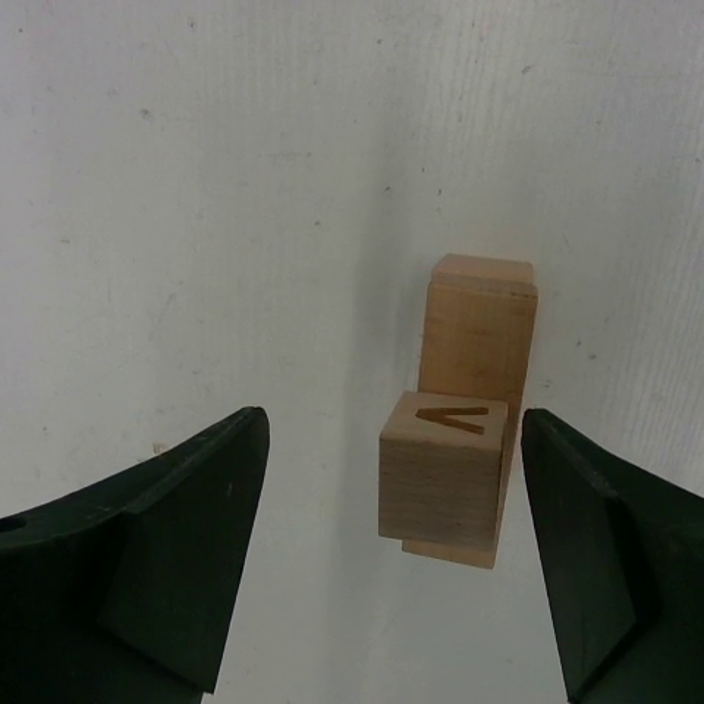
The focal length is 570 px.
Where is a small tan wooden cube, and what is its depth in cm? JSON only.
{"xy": [442, 440], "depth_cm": 13.6}
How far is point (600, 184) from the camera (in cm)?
17.7
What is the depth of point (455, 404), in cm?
15.3
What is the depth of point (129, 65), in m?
0.191
